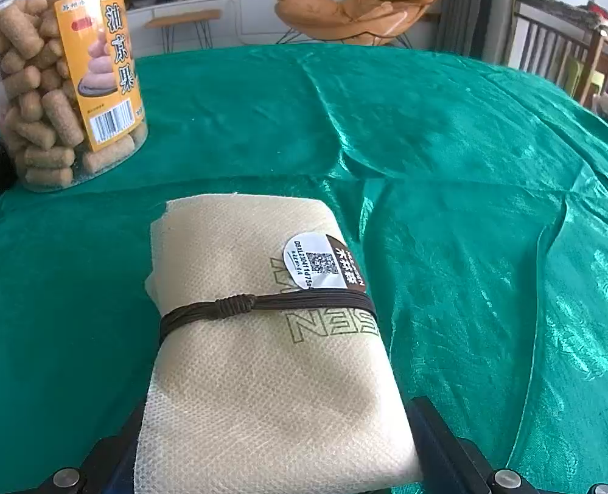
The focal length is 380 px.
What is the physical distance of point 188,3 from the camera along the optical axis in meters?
2.089

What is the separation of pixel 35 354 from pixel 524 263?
0.230 metres

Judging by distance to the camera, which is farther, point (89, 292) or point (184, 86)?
point (184, 86)

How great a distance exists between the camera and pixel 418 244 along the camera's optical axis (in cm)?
17.3

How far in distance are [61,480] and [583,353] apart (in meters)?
0.193

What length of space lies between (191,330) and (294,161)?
147 mm

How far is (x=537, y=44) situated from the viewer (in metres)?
1.581

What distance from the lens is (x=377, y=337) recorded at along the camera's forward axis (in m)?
0.103

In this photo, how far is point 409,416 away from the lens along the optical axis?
3.65 inches

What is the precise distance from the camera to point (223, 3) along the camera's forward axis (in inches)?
83.70

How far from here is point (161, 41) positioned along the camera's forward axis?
2223 mm

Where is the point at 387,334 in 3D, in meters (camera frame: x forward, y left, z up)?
(0.136, -0.032, -0.032)

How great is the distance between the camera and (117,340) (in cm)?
12.9

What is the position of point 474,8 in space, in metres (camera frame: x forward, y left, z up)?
(1.801, -1.044, 1.504)

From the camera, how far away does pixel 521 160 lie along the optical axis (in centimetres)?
25.2

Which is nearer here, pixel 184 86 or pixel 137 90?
pixel 137 90

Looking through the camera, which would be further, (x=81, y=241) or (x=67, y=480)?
(x=81, y=241)

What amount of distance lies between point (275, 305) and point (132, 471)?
58 mm

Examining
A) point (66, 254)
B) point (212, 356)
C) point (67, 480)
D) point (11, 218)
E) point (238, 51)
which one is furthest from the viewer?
point (238, 51)

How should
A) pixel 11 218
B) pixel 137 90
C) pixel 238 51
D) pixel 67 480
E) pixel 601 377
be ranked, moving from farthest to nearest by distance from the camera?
pixel 238 51 → pixel 137 90 → pixel 11 218 → pixel 601 377 → pixel 67 480

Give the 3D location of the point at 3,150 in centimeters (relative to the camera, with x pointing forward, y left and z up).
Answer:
(20.8, 21.8, 8.2)

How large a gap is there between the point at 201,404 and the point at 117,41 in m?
0.216

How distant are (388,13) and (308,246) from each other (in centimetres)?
177.5
